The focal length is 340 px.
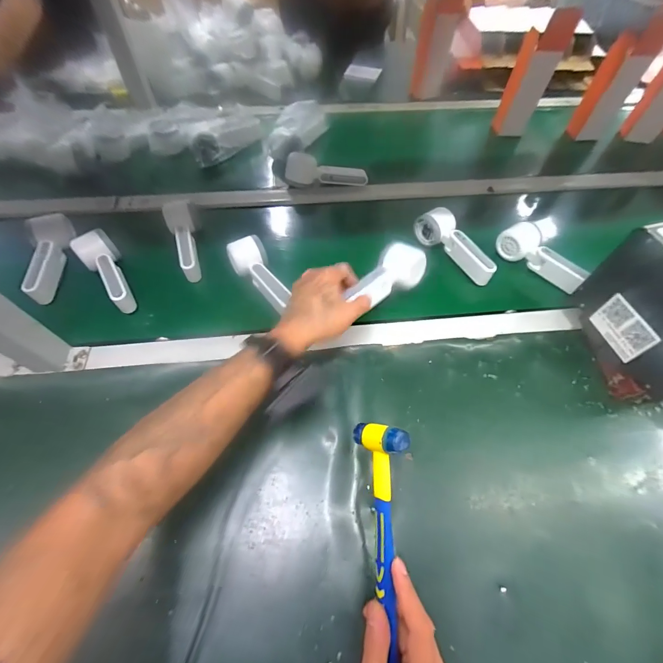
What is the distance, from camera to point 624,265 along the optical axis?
1.438ft

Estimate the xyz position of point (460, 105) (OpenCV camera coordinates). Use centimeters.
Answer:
(34.5, -60.5, 91.9)

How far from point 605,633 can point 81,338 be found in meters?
0.70

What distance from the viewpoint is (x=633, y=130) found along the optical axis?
81.5cm

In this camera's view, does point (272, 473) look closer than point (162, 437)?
No

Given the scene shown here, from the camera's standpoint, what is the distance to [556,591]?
369 mm

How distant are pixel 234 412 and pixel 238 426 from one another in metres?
0.02

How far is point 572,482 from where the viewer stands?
42.4 centimetres

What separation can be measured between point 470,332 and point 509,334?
60 mm

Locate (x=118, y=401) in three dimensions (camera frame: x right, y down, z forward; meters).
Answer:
(-0.293, 0.096, 0.473)

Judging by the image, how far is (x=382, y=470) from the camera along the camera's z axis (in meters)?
0.33

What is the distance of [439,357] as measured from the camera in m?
0.50

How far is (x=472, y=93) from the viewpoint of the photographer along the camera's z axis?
91.9cm

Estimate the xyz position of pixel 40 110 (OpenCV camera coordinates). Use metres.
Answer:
(-0.591, -0.448, 0.696)

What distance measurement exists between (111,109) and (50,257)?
1.375 feet

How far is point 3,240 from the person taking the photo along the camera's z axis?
0.69 metres

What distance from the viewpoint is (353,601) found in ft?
1.20

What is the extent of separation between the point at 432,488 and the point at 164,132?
79.3 centimetres

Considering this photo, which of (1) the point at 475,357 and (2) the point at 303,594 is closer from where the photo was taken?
(2) the point at 303,594

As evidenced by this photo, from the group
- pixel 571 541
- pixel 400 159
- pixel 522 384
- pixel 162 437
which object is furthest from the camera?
pixel 400 159

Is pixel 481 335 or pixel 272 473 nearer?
pixel 272 473

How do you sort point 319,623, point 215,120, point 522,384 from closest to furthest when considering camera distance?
point 319,623 → point 522,384 → point 215,120

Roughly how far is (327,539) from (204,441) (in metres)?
0.19
